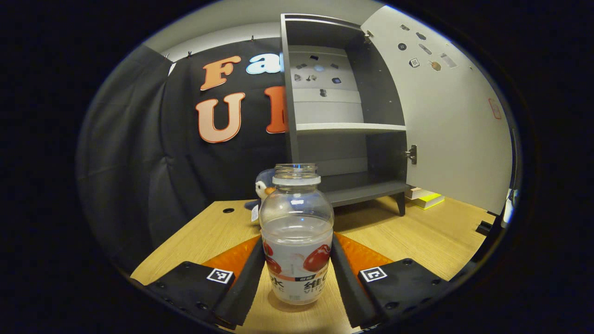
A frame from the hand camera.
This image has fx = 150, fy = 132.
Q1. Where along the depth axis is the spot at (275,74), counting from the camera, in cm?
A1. 71.7 cm

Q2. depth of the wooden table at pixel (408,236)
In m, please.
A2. 0.285 m

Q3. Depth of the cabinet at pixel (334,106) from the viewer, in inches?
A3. 23.3 in

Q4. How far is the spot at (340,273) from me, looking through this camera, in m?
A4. 0.078 m

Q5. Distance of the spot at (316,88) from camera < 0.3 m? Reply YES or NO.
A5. NO

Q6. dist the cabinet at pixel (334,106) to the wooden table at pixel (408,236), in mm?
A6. 630 mm

